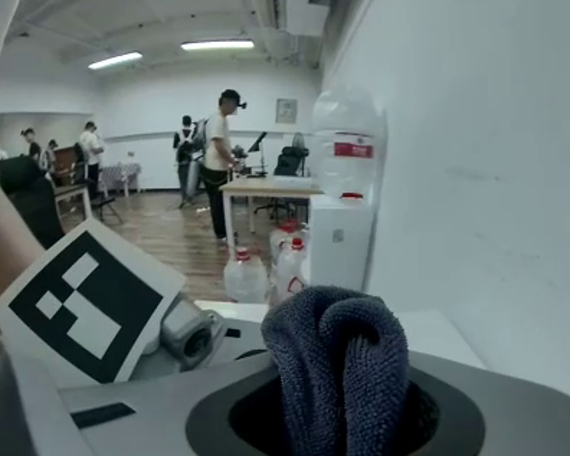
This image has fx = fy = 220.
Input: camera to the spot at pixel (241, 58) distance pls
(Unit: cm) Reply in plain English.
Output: Maybe 392 cm.
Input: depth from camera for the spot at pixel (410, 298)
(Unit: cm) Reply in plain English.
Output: Somewhere near 58 cm.
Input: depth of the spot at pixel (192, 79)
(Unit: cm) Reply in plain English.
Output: Maybe 412 cm.
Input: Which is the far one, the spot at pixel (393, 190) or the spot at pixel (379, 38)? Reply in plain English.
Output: The spot at pixel (379, 38).
